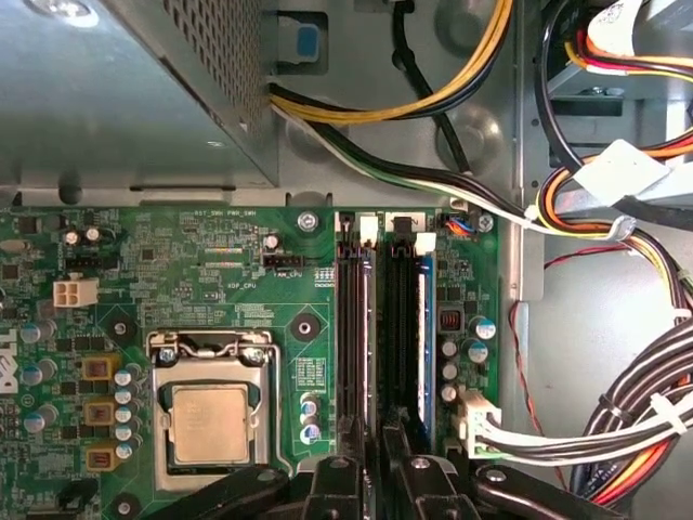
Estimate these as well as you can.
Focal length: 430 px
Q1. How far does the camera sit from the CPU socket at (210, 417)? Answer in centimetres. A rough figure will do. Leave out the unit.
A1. 17

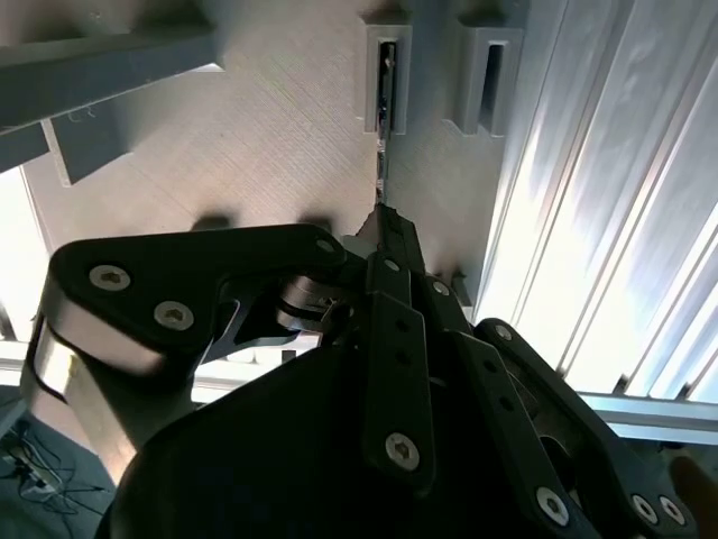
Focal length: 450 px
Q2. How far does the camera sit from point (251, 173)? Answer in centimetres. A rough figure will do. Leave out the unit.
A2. 19

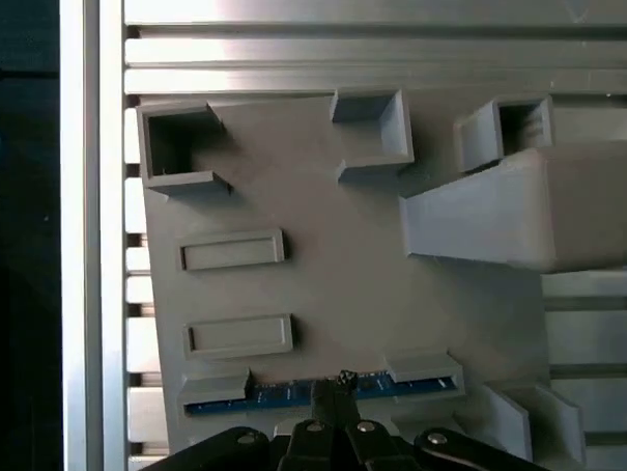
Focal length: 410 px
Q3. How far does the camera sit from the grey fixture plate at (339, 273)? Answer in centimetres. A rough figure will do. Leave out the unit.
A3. 23

